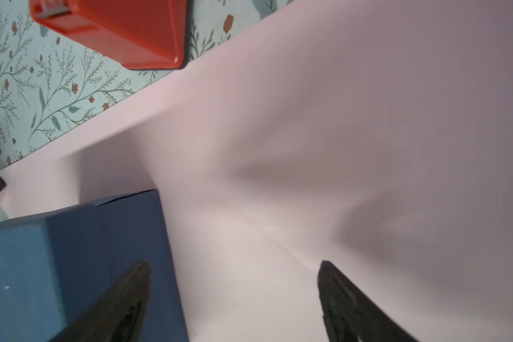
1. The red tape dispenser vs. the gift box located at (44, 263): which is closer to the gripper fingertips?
The gift box
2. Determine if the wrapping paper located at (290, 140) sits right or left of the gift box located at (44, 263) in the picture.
Right
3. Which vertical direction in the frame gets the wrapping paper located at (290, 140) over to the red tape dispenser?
Up
